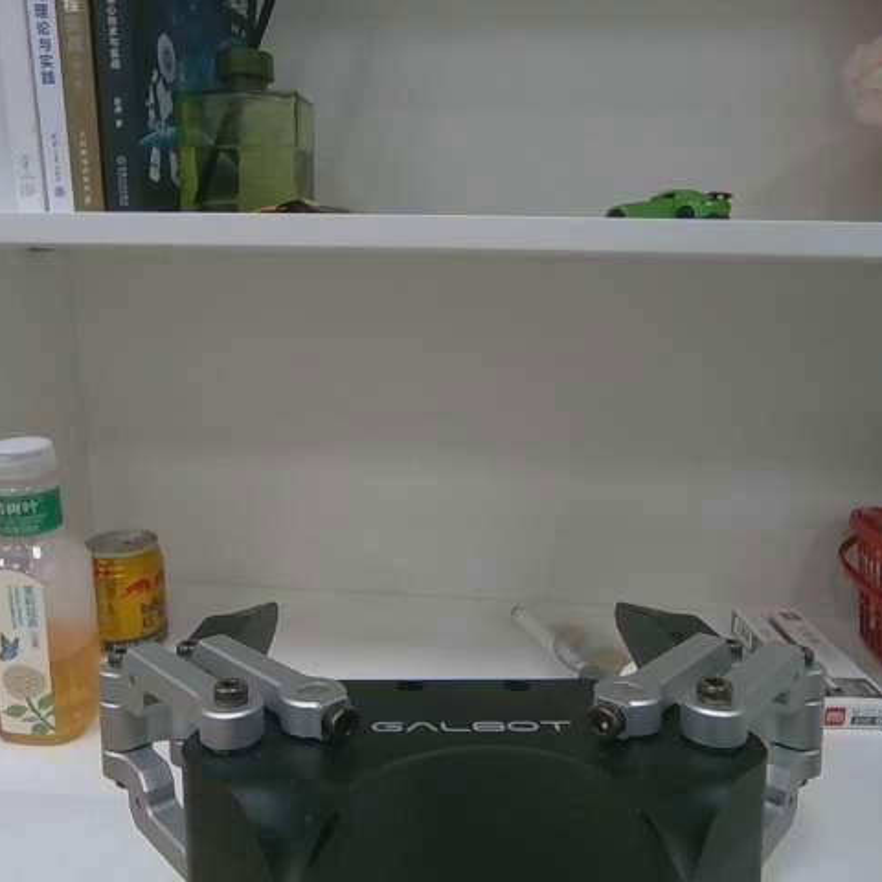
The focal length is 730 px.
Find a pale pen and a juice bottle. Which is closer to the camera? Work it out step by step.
Pale pen: at (546, 636), depth ≈ 62.0 cm
Juice bottle: at (35, 596), depth ≈ 45.8 cm
Comparison: 45.8 < 62.0
Answer: juice bottle
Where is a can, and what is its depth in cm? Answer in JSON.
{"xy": [129, 585], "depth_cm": 58.6}
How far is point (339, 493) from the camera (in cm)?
70.3
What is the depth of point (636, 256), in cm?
43.9
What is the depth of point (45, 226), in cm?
42.4
